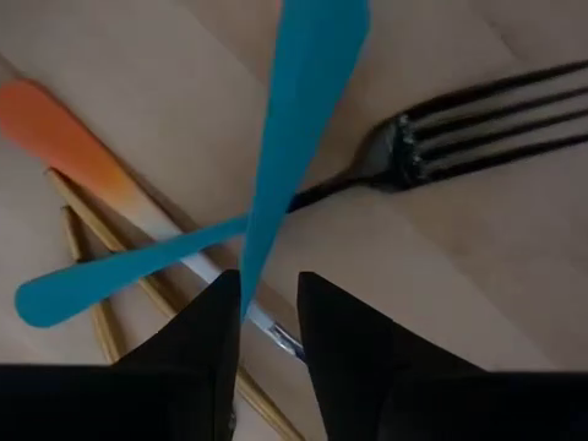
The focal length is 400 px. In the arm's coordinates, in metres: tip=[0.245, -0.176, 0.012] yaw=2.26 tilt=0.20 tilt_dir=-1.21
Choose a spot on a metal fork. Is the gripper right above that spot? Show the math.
Metal fork: at (392, 165)
Spot straight below the gripper: (281, 270)
Gap right in the picture ≈ 0.029 m
Gap up in the picture ≈ 0.034 m
Picture right, in the arm's axes = (cos(yaw), sin(yaw)) = (cos(2.26), sin(2.26)) = (-0.636, 0.772)
Picture up, in the arm's axes = (-sin(yaw), cos(yaw)) = (-0.772, -0.636)
Move = gap right × picture right + gap up × picture up = 0.029 × (-0.636, 0.772) + 0.034 × (-0.772, -0.636) = (-0.045, 0.001) m
Goal = tip + move = (0.245, -0.176) + (-0.045, 0.001) = (0.200, -0.175) m
Distance to move = √((-0.045)² + 0.001²) = 0.045 m
Lined up (within 0.02 m)? 0.045 ≥ 0.02, so no
